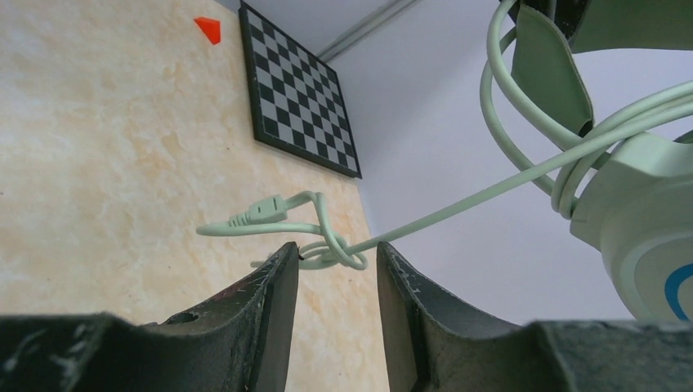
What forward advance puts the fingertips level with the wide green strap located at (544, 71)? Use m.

0.071

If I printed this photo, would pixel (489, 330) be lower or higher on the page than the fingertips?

lower

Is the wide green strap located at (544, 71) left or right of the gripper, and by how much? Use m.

right by 0.097

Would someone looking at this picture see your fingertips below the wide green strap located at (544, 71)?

yes

